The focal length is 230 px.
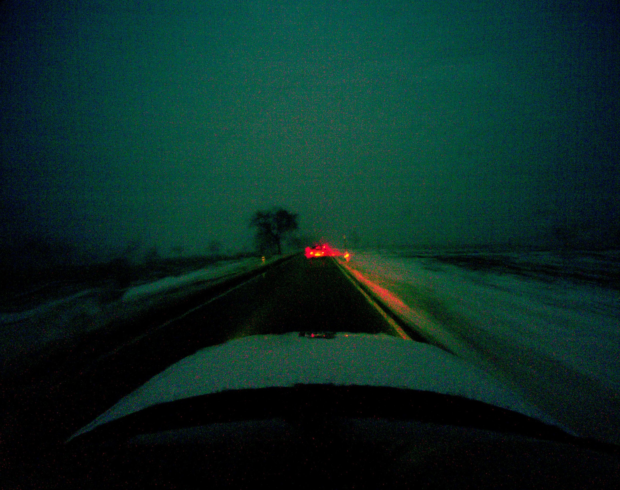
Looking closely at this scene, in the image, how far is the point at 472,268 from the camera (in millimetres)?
13399

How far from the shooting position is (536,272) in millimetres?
10672

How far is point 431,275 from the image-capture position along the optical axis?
1139cm

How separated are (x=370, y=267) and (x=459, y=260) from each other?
25.1 feet

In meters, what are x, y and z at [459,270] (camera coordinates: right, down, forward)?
(7.95, 1.43, 12.69)

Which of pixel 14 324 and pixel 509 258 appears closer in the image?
pixel 14 324

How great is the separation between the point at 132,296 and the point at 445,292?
1016 cm

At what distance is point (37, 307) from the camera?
7.61m

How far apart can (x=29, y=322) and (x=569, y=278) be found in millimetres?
17546

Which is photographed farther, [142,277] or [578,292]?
[142,277]

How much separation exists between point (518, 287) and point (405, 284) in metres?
3.70

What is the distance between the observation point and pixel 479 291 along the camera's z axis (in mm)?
7616

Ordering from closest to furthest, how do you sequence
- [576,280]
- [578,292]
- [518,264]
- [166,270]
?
[578,292] < [576,280] < [518,264] < [166,270]

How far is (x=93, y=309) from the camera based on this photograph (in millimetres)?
6170

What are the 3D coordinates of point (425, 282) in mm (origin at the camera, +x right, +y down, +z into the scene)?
(4401, 1538, 9215)

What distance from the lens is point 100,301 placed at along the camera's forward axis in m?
7.94

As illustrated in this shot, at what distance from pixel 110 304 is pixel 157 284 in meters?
6.10

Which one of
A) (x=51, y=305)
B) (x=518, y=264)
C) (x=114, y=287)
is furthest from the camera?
(x=518, y=264)

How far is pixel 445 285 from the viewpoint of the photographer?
8.61 meters

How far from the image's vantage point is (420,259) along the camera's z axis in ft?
65.3

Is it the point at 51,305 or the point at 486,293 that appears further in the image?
the point at 51,305

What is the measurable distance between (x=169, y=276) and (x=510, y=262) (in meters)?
23.1

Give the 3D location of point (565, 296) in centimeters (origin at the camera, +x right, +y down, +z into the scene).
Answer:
(700, 145, 648)
